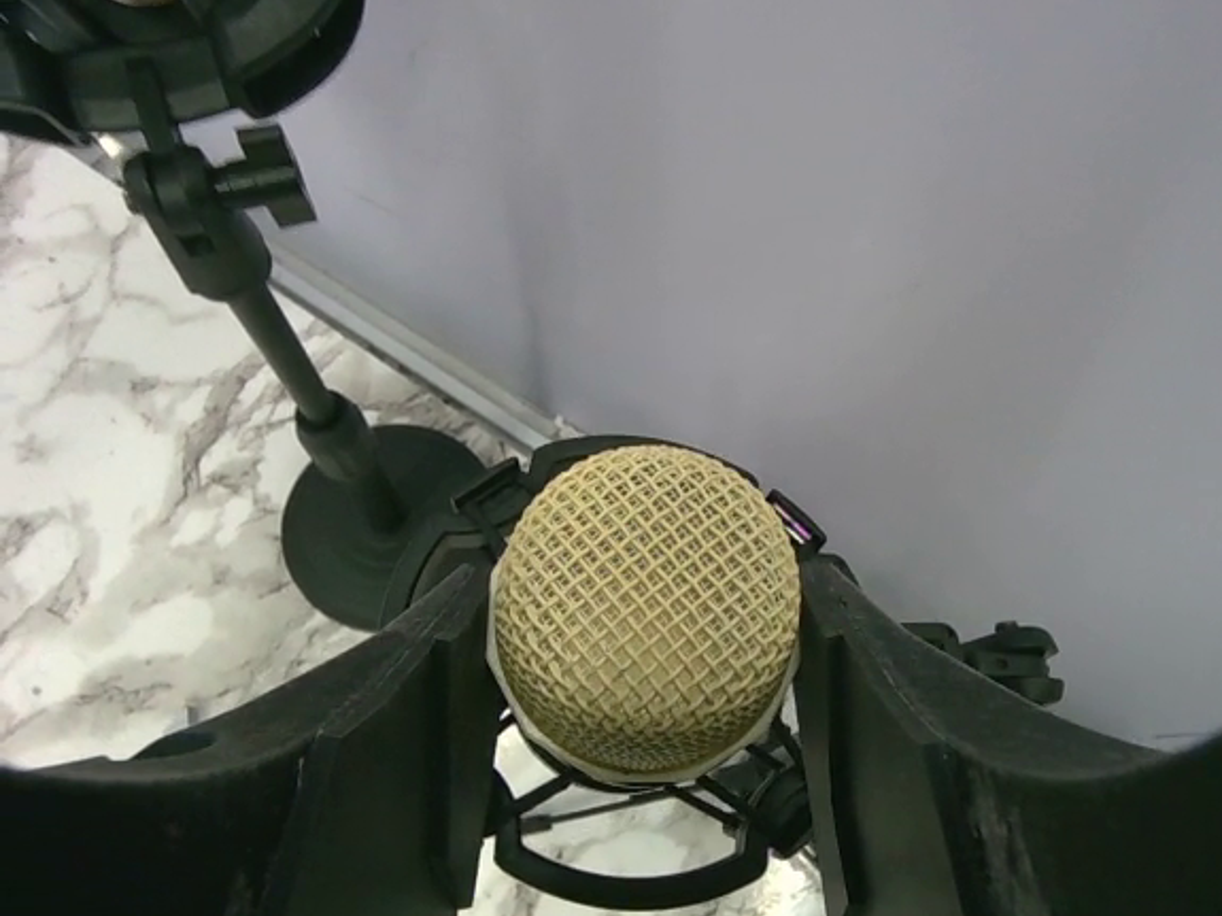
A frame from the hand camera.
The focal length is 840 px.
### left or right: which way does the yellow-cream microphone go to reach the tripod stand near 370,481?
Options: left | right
left

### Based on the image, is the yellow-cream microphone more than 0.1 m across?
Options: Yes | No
No

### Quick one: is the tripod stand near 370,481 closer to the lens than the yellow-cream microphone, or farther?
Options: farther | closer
farther

